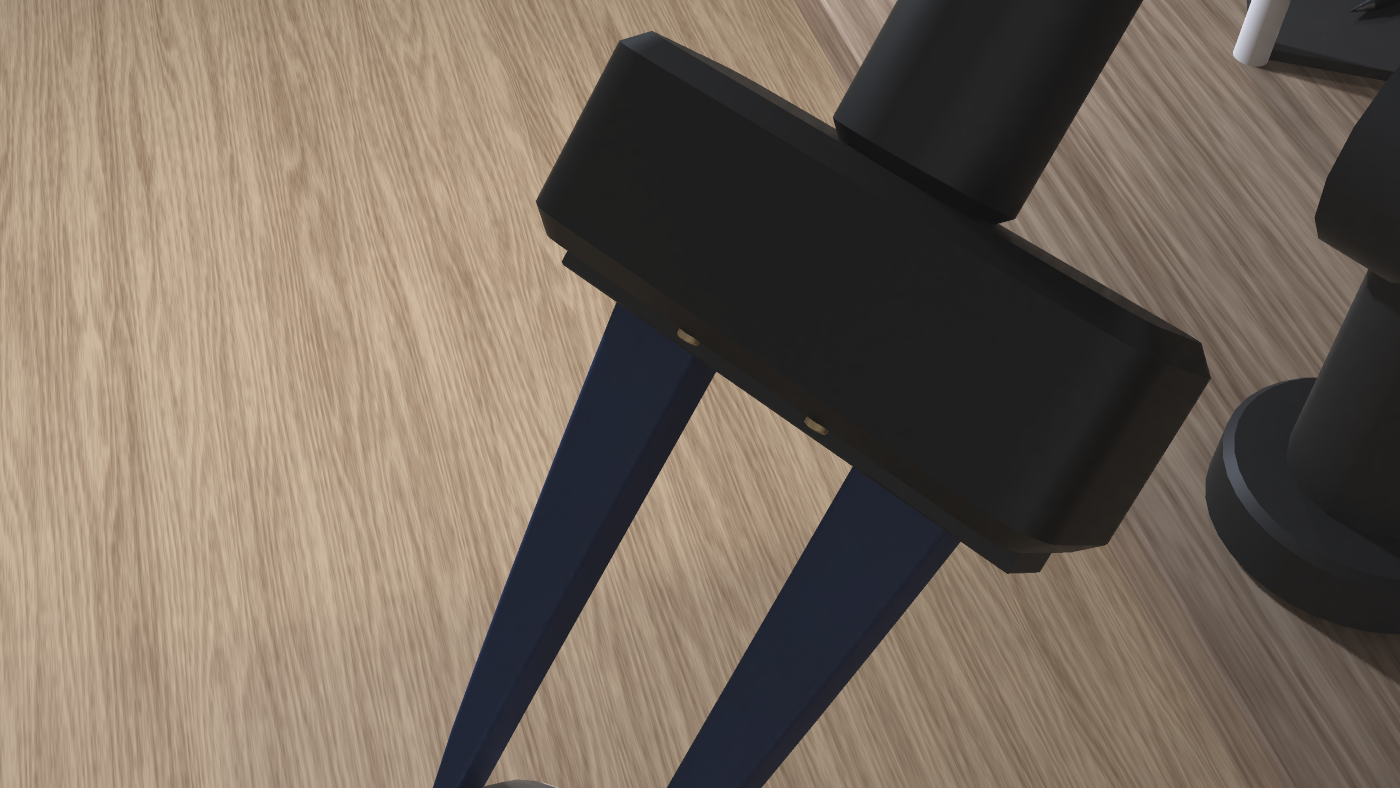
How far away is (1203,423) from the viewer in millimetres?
847

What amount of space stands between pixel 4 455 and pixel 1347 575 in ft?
4.320

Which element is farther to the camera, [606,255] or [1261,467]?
[1261,467]

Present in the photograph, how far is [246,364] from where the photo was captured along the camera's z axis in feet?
5.862

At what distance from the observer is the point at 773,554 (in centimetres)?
167.2

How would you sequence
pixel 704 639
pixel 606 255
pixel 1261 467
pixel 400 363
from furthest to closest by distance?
pixel 400 363, pixel 704 639, pixel 1261 467, pixel 606 255

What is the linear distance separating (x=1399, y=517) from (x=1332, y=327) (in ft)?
0.604

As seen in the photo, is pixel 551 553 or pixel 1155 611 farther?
pixel 1155 611

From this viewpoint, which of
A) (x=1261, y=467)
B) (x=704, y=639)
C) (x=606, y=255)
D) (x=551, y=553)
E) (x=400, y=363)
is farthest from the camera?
(x=400, y=363)

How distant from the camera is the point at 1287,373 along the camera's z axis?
87.8 cm

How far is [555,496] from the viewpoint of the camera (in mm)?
382

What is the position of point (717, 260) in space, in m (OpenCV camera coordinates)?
(0.003, -0.026, 0.342)

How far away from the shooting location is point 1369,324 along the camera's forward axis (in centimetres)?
71.1

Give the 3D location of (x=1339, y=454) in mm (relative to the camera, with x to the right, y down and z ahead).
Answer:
(270, 26, 744)

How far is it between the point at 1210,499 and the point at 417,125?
4.803 ft

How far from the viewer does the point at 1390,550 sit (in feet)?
2.461

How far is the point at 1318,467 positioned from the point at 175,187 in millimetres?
1510

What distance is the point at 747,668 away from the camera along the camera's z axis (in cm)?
35.5

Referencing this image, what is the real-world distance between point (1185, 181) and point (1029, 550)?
71.5cm

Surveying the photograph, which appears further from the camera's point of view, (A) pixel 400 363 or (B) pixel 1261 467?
(A) pixel 400 363

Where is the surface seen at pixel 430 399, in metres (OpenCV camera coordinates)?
(-0.272, 0.006, 1.775)

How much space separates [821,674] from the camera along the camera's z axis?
34.7 centimetres
